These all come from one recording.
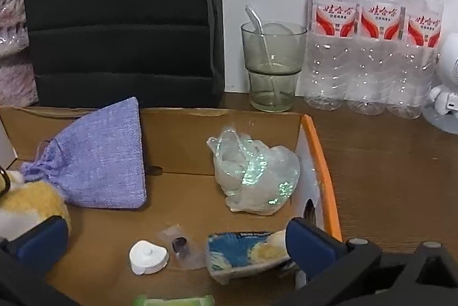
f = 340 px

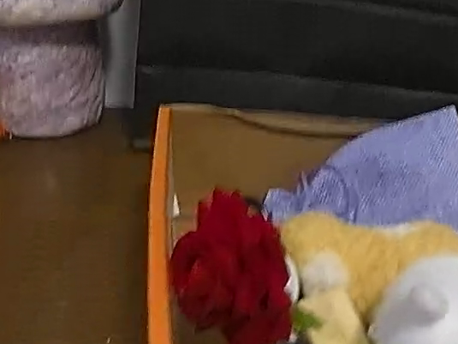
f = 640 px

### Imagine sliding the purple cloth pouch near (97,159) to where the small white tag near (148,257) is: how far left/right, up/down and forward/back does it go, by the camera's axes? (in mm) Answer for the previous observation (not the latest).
right: 50 / down: 69 / back: 56

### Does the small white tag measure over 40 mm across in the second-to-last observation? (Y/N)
N.

